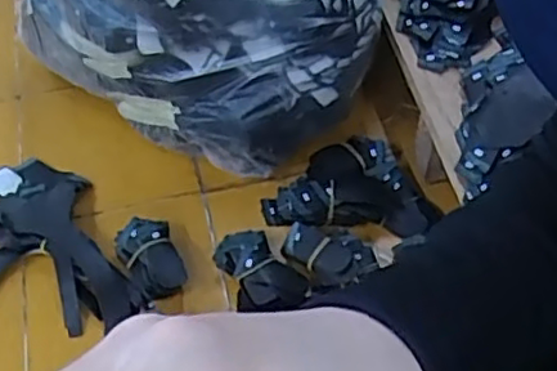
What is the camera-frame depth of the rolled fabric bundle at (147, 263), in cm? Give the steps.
Edge pixels: (133, 217), (165, 298)
Physical size parallel to the image plane ≈ 8.9 cm
Size in pixels = √((165 - 133)² + (298 - 217)²) = 87 px
Focal length ≈ 770 px
Depth = focal length · physical size / size in pixels = 770 · 8.9 / 87 = 78.8 cm
